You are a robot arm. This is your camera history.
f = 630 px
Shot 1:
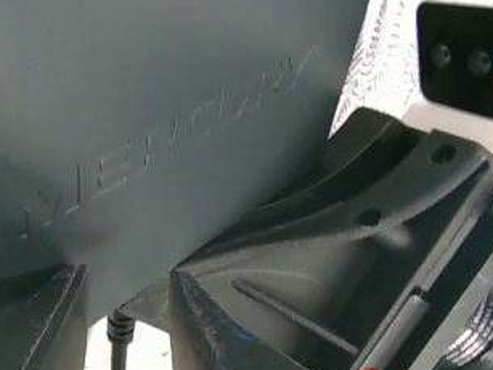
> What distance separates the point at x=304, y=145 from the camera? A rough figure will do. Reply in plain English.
It's roughly 22 cm from the lens.
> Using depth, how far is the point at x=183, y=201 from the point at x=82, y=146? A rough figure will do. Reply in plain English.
Estimated: 5 cm.
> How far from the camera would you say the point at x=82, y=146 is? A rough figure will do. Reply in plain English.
The camera is 13 cm from the point at x=82, y=146.
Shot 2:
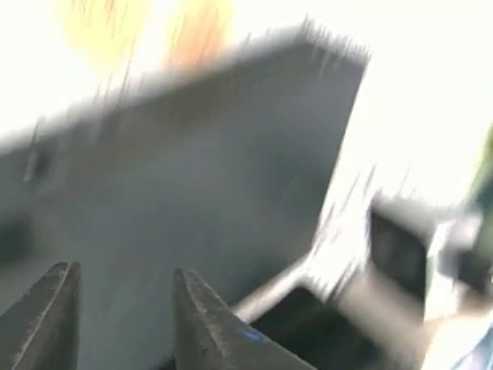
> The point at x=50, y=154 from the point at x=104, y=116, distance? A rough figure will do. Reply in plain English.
2 cm
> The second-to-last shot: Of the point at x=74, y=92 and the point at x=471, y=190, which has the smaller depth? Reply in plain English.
I'd say the point at x=74, y=92.
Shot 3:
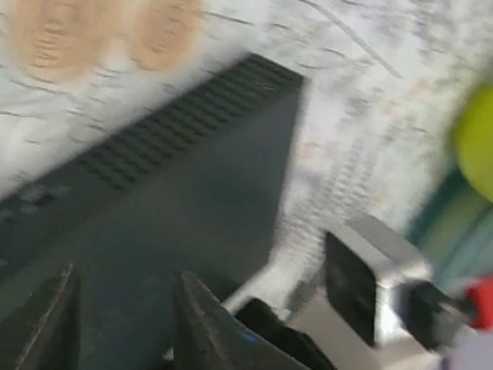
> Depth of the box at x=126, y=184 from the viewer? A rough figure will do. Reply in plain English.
It's 18 cm away.
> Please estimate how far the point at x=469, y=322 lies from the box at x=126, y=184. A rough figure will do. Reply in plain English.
Looks like 16 cm.
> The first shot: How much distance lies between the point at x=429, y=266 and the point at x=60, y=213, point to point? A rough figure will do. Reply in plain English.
It's about 13 cm.
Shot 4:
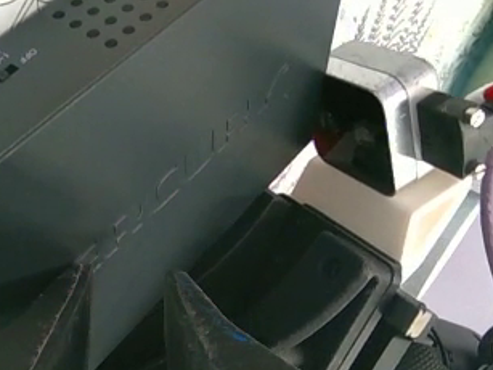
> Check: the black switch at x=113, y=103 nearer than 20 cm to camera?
Yep
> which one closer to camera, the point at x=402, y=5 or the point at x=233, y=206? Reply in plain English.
It looks like the point at x=233, y=206 is nearer.
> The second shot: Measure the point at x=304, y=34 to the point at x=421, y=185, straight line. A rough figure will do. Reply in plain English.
I'd say 24 cm.
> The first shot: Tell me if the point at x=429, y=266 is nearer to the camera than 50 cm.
Yep
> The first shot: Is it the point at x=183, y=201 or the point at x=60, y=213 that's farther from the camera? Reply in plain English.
My answer is the point at x=183, y=201.
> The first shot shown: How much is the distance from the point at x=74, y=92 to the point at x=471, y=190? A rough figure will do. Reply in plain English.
Roughly 14 cm in a straight line.
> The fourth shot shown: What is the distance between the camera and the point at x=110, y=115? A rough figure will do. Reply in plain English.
Roughly 13 cm.
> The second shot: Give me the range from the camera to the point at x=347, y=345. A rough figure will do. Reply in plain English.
Maybe 26 cm.
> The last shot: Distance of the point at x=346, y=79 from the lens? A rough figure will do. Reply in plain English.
20 cm.
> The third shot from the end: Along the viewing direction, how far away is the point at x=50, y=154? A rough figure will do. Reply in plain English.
I'd say 16 cm.
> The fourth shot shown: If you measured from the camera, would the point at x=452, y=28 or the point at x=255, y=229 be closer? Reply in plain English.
The point at x=255, y=229, it seems.
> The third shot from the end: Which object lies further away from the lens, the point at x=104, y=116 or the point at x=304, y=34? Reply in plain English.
It would be the point at x=304, y=34.
